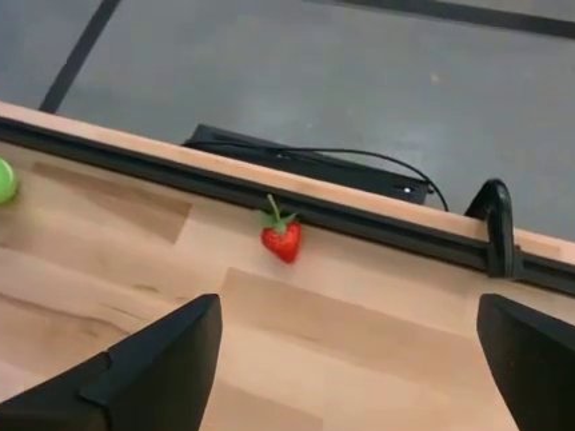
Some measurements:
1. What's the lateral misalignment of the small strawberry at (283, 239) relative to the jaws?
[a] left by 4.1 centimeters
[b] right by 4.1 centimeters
a
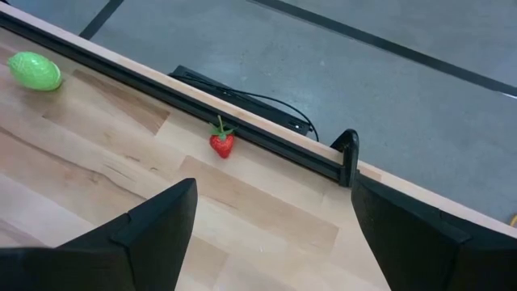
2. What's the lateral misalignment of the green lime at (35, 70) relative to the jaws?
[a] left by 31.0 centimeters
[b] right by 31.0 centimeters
a
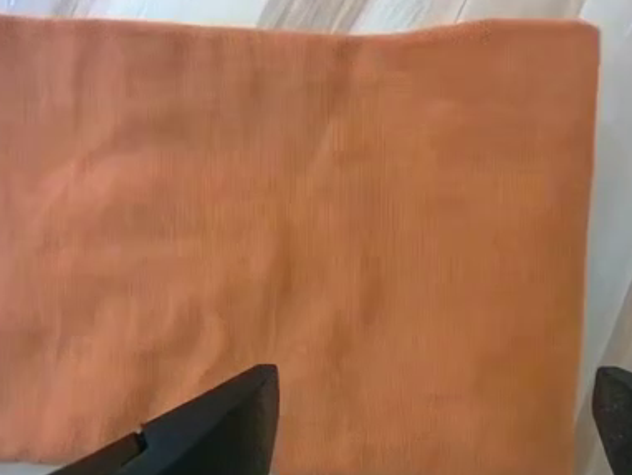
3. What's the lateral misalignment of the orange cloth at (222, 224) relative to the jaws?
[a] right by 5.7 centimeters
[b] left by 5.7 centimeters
b
